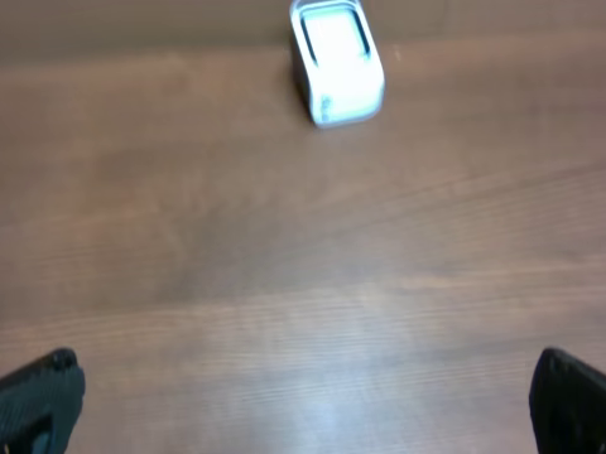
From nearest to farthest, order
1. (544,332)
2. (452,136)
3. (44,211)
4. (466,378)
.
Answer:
1. (466,378)
2. (544,332)
3. (44,211)
4. (452,136)

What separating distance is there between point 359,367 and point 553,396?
0.290 meters

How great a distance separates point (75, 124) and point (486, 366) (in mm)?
524

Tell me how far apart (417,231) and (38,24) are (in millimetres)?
561

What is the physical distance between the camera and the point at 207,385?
0.349 m

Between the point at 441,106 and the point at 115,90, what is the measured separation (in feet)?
1.387

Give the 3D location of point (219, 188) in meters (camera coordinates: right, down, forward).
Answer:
(-0.094, -0.043, 0.453)

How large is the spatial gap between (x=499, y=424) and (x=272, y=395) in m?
0.192

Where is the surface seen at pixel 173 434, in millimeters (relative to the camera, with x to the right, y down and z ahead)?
(-106, 170, 328)

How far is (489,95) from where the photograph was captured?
21.71 inches

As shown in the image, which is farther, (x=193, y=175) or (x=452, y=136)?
(x=452, y=136)

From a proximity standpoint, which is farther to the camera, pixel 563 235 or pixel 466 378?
pixel 563 235

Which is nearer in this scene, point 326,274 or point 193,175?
point 326,274

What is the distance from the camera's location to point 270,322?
1.246 feet

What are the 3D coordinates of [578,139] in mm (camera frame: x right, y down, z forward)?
(341, -109, 519)

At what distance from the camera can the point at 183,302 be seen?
1.261 feet

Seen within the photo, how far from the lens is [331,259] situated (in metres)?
0.416

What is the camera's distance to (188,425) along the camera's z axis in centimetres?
33.2

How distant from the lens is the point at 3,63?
1.767 feet

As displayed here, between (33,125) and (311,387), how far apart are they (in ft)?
1.471

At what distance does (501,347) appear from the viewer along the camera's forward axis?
381 mm

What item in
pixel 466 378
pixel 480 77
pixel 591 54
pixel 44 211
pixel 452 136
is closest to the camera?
pixel 466 378

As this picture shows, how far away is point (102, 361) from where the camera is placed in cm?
35.2
